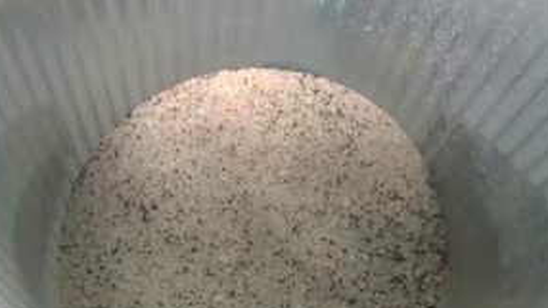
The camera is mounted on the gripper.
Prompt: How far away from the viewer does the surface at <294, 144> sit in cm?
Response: 15.8

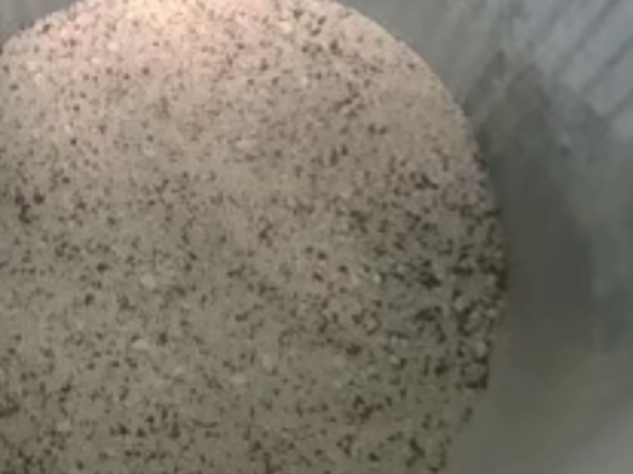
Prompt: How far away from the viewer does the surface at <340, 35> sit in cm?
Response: 16.0

